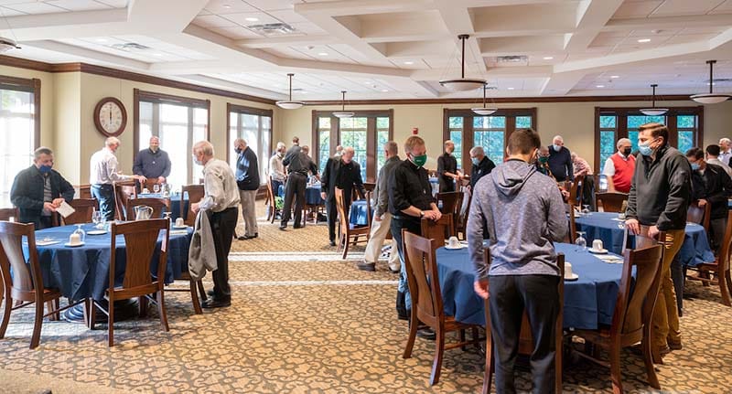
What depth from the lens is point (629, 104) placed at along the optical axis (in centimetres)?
1582

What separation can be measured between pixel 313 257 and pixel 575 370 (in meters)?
4.52

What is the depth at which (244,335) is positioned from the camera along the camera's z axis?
14.9ft

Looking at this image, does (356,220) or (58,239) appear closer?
(58,239)

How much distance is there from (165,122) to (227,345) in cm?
911

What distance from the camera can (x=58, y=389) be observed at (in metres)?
3.48

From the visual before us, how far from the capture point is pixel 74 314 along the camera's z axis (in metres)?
4.93

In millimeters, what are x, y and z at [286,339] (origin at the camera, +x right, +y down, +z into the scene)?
(-613, 1106, 4438)

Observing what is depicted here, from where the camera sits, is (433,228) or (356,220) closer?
(433,228)

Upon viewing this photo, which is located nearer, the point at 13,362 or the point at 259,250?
the point at 13,362

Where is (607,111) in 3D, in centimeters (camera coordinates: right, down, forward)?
(670, -239, 1591)

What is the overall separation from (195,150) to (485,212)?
3180 mm

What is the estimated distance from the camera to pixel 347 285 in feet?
20.2

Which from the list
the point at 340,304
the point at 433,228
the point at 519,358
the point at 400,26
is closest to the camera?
the point at 519,358

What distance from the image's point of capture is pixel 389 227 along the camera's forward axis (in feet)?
22.6

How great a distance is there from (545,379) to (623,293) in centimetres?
77

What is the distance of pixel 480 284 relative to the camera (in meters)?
2.92

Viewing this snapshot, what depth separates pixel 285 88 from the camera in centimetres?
1454

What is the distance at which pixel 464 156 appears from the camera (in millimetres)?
16922

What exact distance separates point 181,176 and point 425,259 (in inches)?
418

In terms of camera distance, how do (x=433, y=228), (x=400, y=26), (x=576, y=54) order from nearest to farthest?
(x=433, y=228), (x=400, y=26), (x=576, y=54)

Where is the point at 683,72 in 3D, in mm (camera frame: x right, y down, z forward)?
(6229, -2438, 11219)

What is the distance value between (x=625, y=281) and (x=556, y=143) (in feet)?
26.4
